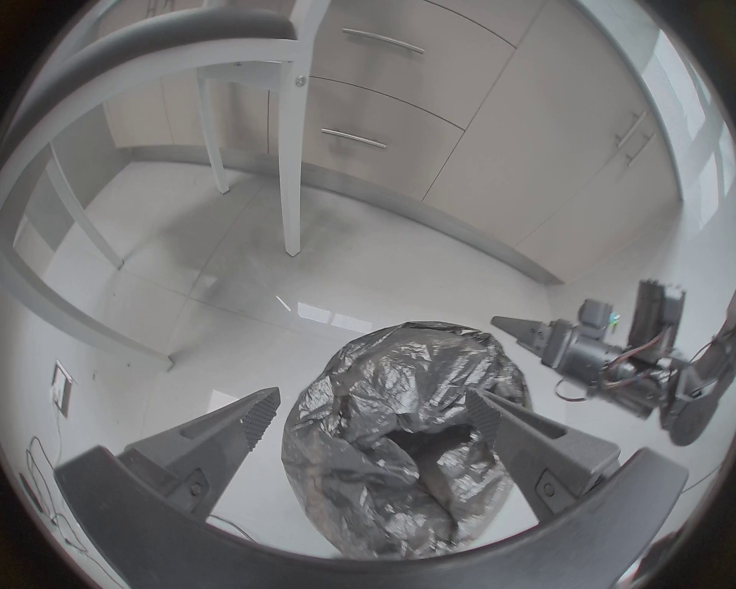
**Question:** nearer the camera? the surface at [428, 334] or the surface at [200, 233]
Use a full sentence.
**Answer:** Looking at the surface at [428, 334] and the surface at [200, 233], the camera sits closer to the surface at [428, 334].

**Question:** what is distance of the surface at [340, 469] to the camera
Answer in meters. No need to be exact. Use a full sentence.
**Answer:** Judging by eye, the surface at [340, 469] is 0.11 m from the camera.

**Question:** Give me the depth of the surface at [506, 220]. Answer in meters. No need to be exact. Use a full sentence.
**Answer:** Relative to the camera, the surface at [506, 220] sits at a depth of 0.51 m.

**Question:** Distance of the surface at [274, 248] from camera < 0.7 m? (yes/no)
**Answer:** yes

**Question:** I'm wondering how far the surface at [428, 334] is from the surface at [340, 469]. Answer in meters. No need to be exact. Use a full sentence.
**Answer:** A string stretched from the surface at [340, 469] to the surface at [428, 334] would measure 0.13 m.

